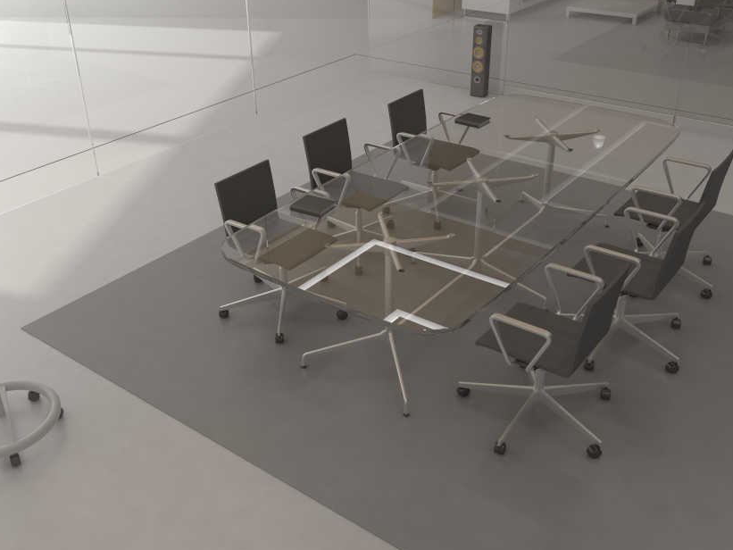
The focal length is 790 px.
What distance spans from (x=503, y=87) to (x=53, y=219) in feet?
15.1

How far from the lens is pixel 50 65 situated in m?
5.79

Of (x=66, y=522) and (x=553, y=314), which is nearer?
(x=66, y=522)

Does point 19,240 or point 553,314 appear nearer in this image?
point 553,314

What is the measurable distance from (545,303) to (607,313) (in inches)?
43.0

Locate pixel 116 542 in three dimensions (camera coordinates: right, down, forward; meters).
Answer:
(-1.00, 1.06, 3.16)

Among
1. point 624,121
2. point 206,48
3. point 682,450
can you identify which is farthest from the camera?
point 206,48

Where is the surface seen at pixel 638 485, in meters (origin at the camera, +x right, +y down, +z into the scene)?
(1.15, 0.89, 3.40)

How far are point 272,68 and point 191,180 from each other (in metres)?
1.95

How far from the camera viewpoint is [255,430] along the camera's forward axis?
3714 mm

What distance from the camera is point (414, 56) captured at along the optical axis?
8545mm

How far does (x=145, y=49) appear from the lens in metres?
6.43

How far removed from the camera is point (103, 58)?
613cm

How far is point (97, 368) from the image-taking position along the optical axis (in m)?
4.15

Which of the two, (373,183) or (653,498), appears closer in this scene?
(653,498)

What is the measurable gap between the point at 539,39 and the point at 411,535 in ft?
18.7

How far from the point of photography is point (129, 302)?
15.5ft

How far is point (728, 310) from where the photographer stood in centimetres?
456

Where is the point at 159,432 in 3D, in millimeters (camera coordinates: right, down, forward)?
(-973, 740, 3716)

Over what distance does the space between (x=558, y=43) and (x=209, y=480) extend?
224 inches

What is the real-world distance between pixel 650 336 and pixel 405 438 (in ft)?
5.19

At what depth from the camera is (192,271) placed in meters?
5.02

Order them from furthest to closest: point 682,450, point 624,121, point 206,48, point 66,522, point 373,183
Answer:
1. point 206,48
2. point 624,121
3. point 373,183
4. point 682,450
5. point 66,522
